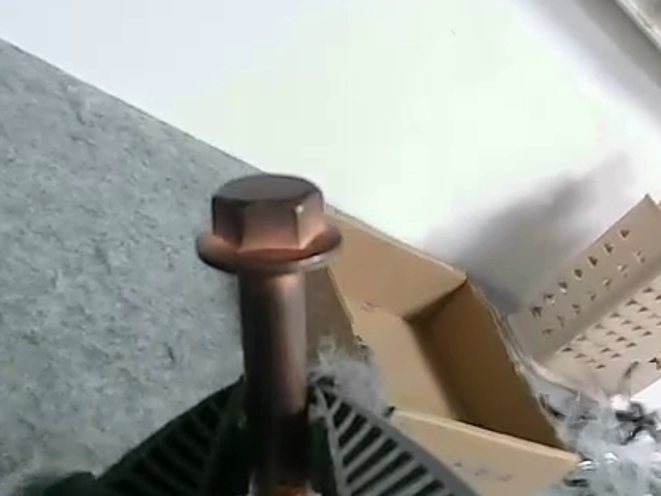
Looking at this photo, what's the depth of the spot at (7, 116)?
36.0 centimetres

What's the depth of the copper bolt at pixel (267, 258) in this frame?
10.6 centimetres

The spot at (571, 401) from the copper bolt at pixel (267, 258), distance?
57.9 centimetres

Out of the spot at (585, 177) and the spot at (183, 11), which is closer in?
the spot at (183, 11)

how far away is the spot at (653, 422) from the spot at (158, 347)
52.5 centimetres

Figure out whether the spot at (448, 31) or the spot at (653, 422) is nearer the camera.
the spot at (448, 31)

